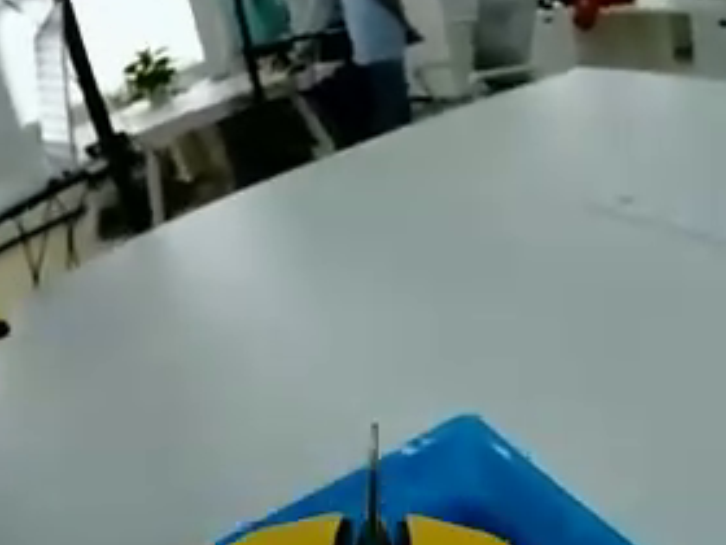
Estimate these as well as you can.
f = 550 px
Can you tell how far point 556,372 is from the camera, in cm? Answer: Around 30.3 centimetres.
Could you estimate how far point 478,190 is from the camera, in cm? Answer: Roughly 57.0 centimetres.
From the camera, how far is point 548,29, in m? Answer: Looks like 2.556 metres.
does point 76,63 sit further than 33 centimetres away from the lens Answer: yes
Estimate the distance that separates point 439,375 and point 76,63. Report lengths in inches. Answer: Somewhere around 30.6 inches.
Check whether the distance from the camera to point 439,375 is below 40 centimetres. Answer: yes
